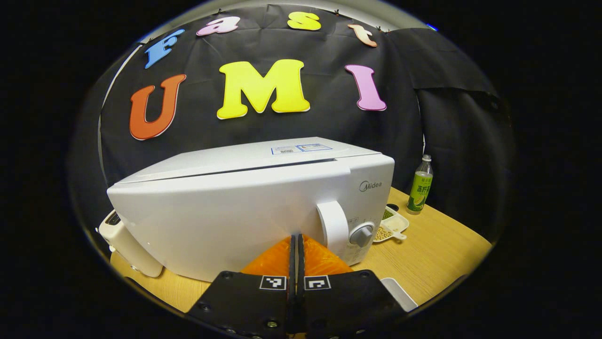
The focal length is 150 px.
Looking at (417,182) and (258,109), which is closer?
(417,182)

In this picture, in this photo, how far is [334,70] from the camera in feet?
1.758

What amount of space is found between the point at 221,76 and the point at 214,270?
0.672m

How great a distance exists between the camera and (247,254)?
0.445 feet

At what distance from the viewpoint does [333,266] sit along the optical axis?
81 mm

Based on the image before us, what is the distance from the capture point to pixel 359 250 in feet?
0.654

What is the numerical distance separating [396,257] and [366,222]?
194mm

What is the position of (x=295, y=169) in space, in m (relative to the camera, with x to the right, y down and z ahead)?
(-0.004, -0.002, 0.127)

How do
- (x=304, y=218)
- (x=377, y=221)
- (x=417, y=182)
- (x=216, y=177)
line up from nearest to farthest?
(x=216, y=177) < (x=304, y=218) < (x=377, y=221) < (x=417, y=182)

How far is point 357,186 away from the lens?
0.466 ft

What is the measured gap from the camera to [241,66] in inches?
16.93

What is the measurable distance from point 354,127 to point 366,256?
0.557 metres

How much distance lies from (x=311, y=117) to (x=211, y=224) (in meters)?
0.562

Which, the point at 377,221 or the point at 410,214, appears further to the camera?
the point at 410,214

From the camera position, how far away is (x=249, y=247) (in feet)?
0.435

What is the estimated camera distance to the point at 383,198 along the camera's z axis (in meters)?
0.163

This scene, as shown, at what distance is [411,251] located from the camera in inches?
8.88

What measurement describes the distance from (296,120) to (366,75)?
45.7 centimetres

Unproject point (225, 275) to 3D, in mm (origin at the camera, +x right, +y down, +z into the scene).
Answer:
(-44, 69, 60)

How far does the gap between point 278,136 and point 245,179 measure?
0.472m

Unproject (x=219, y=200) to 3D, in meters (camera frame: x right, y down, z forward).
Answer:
(-0.066, 0.027, 0.110)

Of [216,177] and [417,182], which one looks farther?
[417,182]

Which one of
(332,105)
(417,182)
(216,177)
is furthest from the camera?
(332,105)
